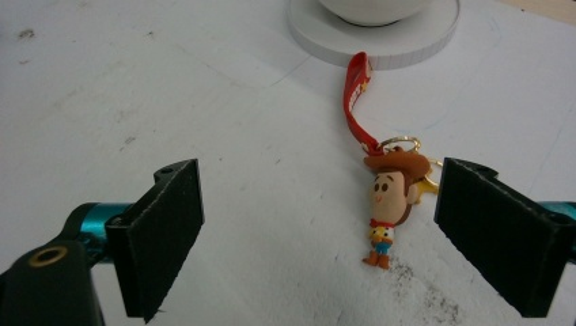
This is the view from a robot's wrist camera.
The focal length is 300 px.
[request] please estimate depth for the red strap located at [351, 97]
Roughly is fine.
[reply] 9 inches.
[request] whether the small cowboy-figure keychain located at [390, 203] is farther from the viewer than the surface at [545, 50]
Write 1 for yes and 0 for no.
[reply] 0
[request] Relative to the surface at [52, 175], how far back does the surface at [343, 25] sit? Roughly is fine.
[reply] 2 inches.
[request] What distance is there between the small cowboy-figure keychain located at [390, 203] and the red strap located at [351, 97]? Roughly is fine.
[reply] 4 inches.
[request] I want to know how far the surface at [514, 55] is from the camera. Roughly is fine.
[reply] 10 inches.
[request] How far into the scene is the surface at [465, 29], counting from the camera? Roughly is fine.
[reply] 11 inches.
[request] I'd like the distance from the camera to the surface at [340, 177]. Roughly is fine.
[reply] 8 inches.
